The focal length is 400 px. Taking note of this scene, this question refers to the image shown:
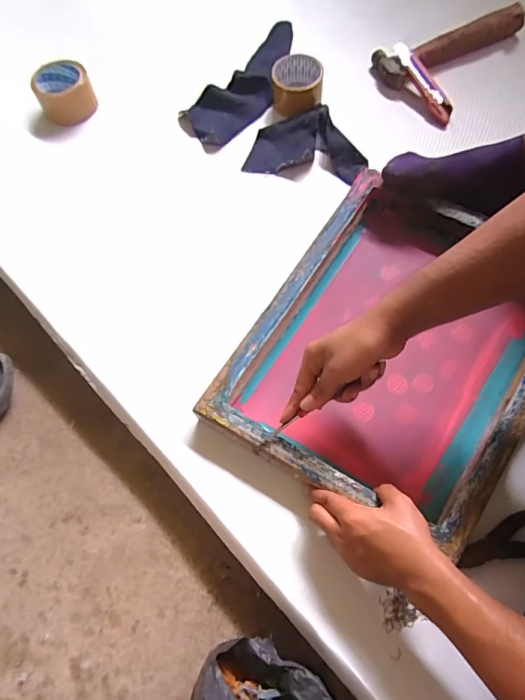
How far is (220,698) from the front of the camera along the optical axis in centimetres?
31.9

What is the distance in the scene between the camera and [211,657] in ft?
1.177

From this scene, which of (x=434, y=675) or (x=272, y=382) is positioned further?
(x=272, y=382)

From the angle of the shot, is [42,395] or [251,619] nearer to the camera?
[251,619]

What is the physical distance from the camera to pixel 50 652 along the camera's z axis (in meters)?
0.464

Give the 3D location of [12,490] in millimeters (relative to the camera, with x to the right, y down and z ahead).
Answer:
(-379, 220, 585)

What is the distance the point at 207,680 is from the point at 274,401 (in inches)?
13.28

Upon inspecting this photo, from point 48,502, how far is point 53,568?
97mm

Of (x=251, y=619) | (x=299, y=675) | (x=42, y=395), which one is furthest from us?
(x=42, y=395)

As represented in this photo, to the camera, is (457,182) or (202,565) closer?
(202,565)

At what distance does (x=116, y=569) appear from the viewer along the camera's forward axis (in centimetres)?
51.3

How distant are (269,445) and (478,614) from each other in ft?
0.897

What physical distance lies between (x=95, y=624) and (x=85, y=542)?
111 millimetres

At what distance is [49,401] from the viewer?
64.9 cm

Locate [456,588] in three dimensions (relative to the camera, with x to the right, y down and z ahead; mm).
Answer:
(181, 223, 326)

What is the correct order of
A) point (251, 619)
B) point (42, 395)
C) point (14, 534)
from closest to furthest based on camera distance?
1. point (251, 619)
2. point (14, 534)
3. point (42, 395)

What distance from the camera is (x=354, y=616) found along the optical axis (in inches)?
15.98

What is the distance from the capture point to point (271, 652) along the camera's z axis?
1.204 ft

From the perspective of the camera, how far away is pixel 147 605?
0.488 meters

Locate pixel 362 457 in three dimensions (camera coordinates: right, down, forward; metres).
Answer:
(0.132, 0.147, 0.503)

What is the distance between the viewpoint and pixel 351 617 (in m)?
0.406

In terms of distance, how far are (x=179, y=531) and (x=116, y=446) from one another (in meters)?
0.160

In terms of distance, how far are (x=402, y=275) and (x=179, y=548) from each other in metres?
0.506
